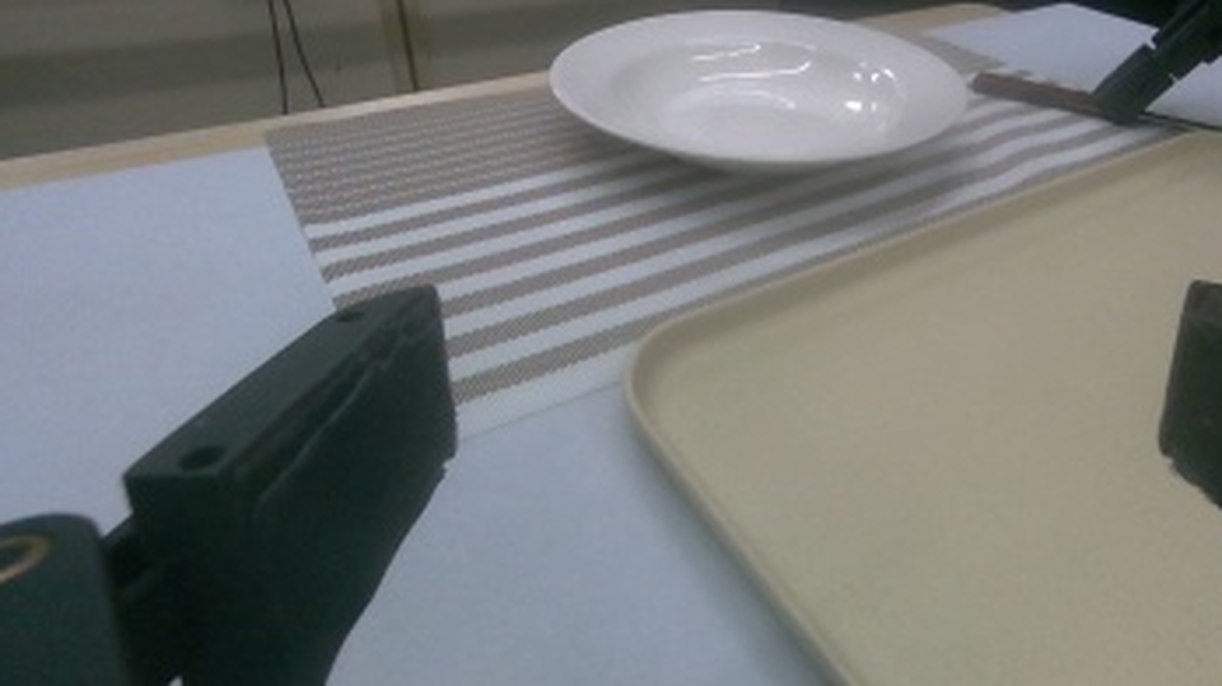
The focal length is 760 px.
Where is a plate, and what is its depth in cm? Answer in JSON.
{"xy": [761, 92], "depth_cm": 44.6}
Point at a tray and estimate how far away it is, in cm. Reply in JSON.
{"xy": [901, 407], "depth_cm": 23.9}
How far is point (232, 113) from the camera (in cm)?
127.2
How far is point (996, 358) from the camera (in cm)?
26.0
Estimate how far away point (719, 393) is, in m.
0.24
